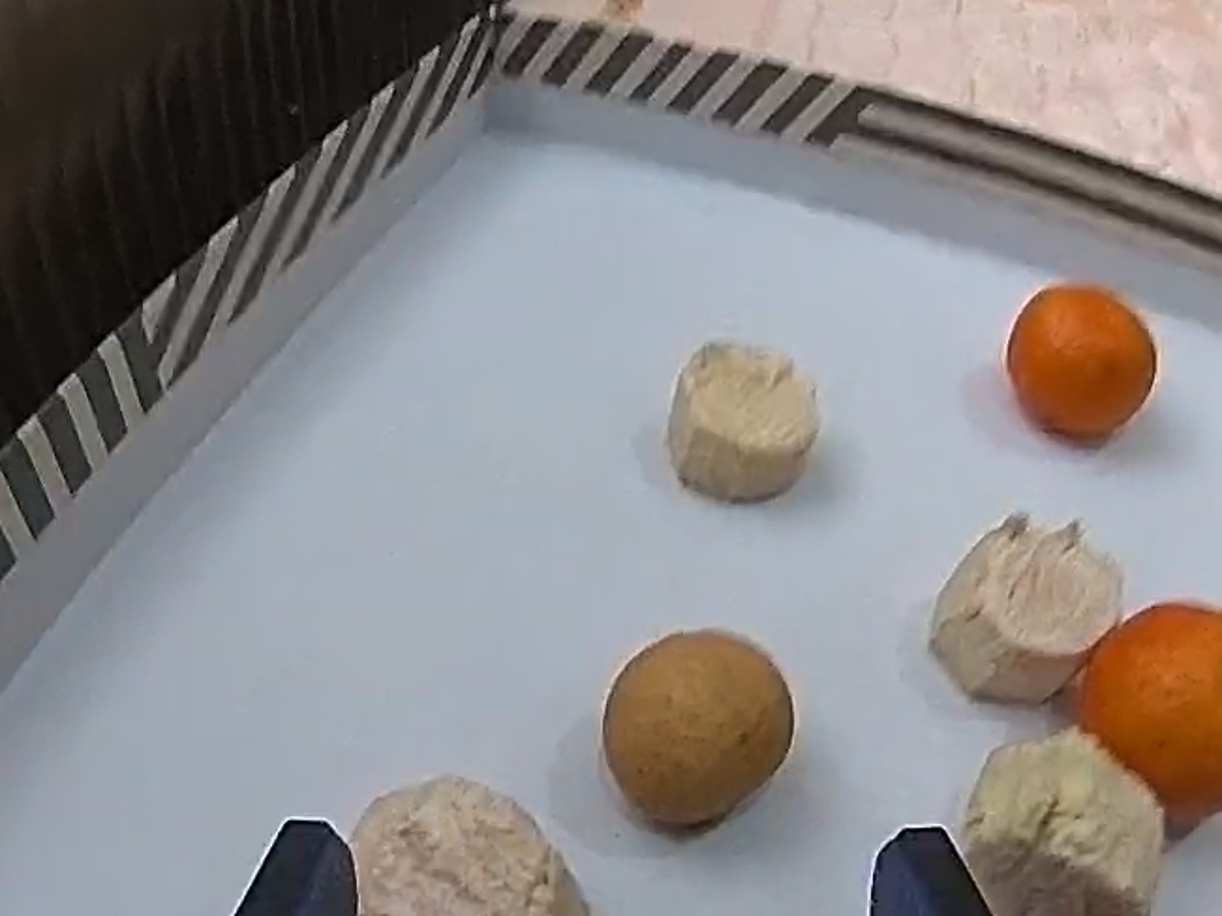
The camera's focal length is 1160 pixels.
- How wide must the gripper open to fit around the brown ball @ (701, 702)? Use m. Reply in plain English.
- 0.027 meters or so.
- Need the farther of the brown ball @ (701, 702) and the shallow white tray from the camera. Reply in plain English.
- The more distant is the shallow white tray.
- Find the distance between the pale cut chunk @ (472, 898) and the camera. Use m. Reply in plain English.
- It's 0.137 meters away.
